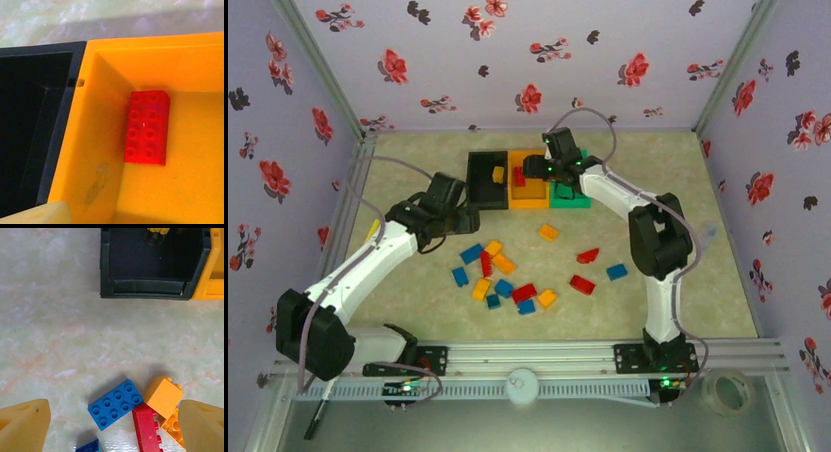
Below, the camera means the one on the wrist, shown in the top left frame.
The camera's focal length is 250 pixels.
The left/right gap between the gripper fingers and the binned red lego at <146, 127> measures 0.001 meters to the left.
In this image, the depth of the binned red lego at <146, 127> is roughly 0.211 meters.
